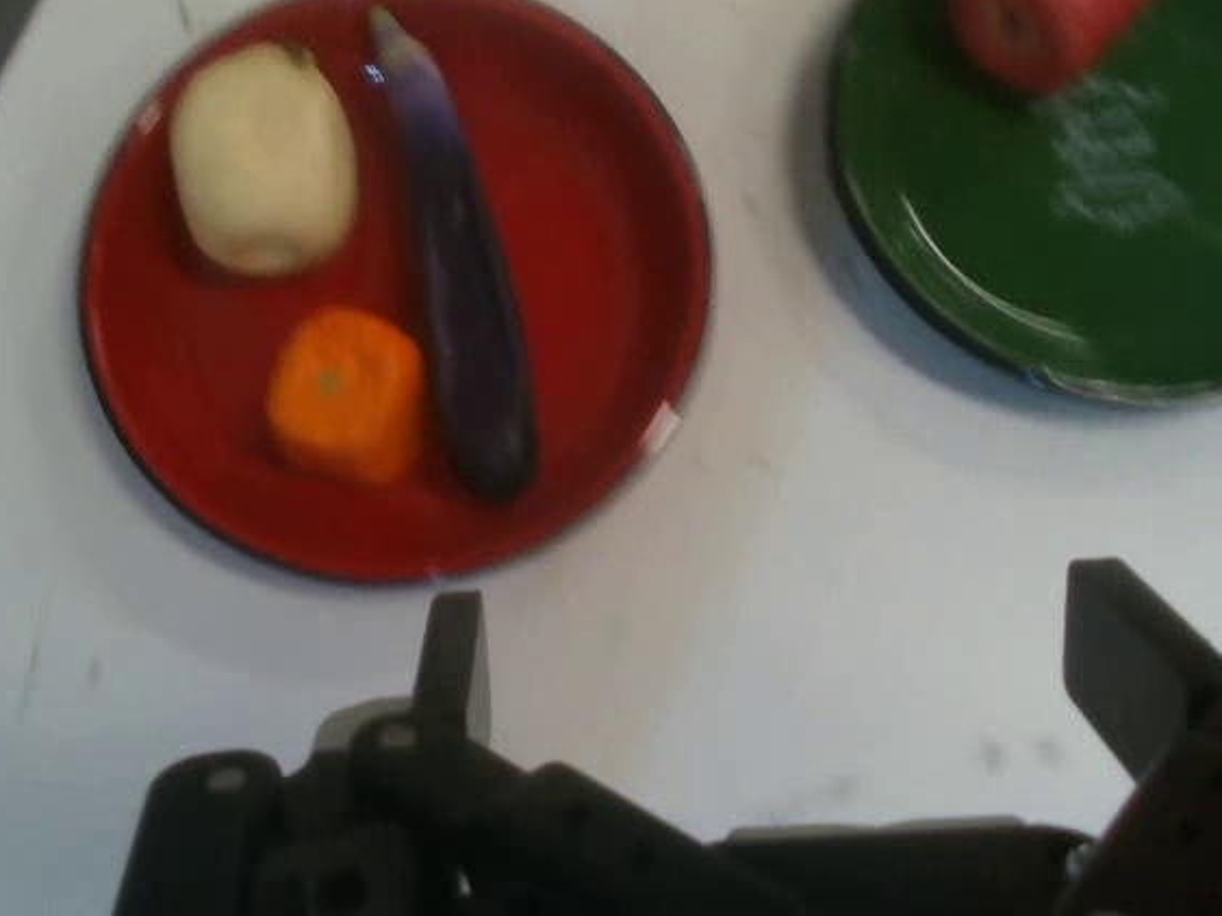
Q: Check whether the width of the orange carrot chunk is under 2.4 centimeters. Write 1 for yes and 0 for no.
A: 0
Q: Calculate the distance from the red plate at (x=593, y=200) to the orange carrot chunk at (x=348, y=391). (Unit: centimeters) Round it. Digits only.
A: 14
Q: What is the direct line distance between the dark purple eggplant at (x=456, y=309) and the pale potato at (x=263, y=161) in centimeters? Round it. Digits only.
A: 9
